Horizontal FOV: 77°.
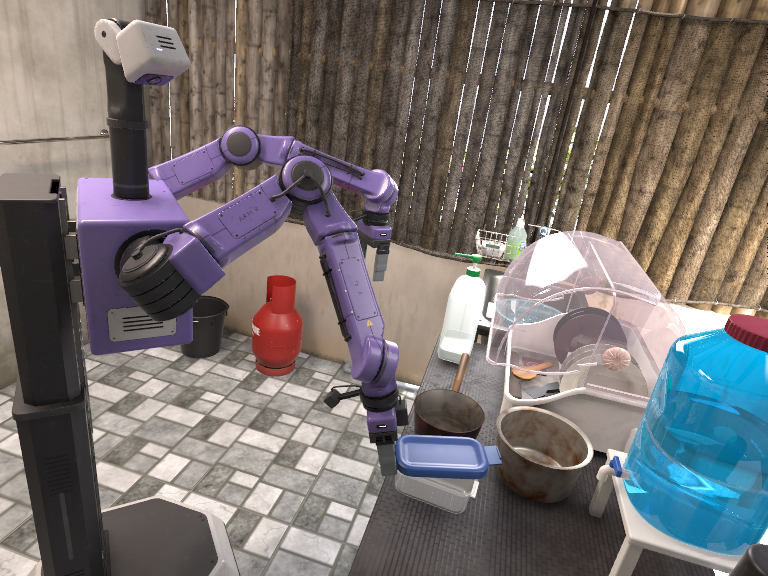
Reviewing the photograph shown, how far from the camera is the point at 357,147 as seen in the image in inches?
92.32

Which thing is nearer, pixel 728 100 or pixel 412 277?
pixel 728 100

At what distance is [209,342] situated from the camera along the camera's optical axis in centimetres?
259.1

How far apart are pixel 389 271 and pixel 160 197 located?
160.0cm

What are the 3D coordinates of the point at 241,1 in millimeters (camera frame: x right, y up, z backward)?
(-673, 1352, -2294)

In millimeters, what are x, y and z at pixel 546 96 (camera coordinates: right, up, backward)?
(676, 796, -2021)

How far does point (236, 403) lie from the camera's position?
2.301m

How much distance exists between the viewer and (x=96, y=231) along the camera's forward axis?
0.767 metres

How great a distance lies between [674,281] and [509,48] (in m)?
1.213

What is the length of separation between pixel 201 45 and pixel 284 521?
223.8 cm

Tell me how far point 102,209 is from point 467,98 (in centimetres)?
168.9

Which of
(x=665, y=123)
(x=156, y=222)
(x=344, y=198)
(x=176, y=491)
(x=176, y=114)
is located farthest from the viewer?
(x=176, y=114)

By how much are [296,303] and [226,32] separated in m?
1.405

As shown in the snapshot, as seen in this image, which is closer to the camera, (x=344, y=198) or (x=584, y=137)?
(x=584, y=137)

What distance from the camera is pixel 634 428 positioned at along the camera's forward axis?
1093 mm

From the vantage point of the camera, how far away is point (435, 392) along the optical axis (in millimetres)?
1190

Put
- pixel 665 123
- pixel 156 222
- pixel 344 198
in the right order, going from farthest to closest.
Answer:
pixel 344 198
pixel 665 123
pixel 156 222

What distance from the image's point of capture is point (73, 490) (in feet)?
3.194

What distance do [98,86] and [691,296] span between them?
287.5cm

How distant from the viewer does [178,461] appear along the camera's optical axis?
1919 mm

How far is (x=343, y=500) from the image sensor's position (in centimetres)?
184.7

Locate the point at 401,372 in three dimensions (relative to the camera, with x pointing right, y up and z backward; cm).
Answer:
(9.5, -45.9, -264.1)

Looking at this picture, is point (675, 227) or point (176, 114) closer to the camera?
point (675, 227)
